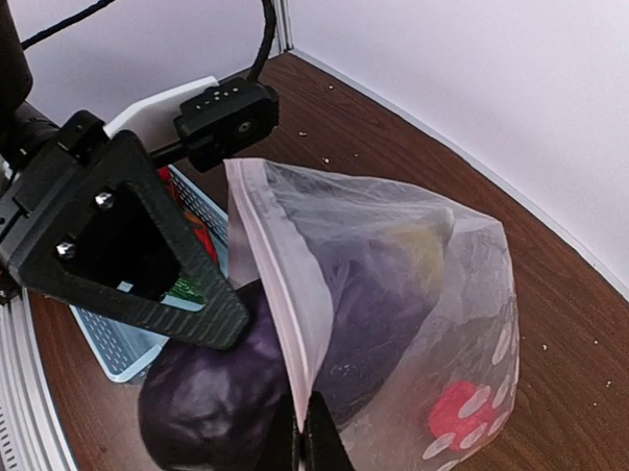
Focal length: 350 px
Measured from the fingertips, the light-blue basket at (124, 350) is 367 mm away.
